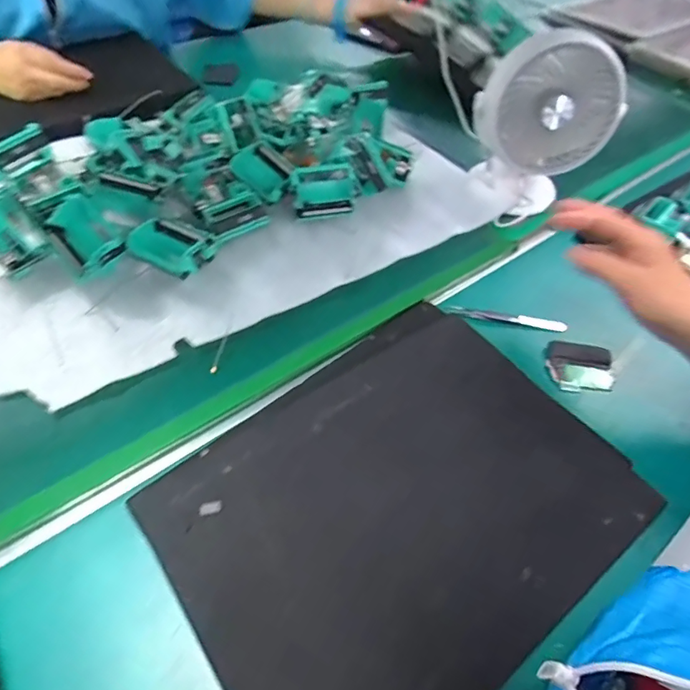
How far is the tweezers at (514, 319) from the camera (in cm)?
53.1
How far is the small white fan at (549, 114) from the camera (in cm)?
58.4
